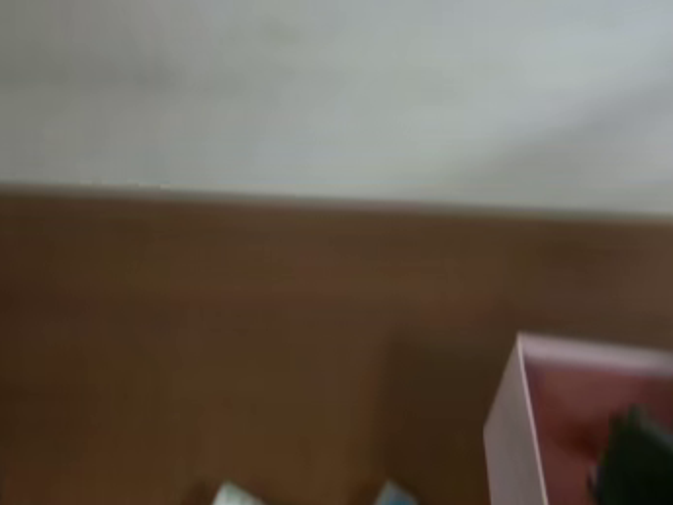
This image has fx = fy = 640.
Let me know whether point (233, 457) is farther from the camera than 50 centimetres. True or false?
False.
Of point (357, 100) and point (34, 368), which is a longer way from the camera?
Point (357, 100).
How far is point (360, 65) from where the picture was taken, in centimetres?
56 centimetres.
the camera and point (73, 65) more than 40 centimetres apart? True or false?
True.
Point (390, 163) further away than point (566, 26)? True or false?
True.
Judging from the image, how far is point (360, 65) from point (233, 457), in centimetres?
34 centimetres.
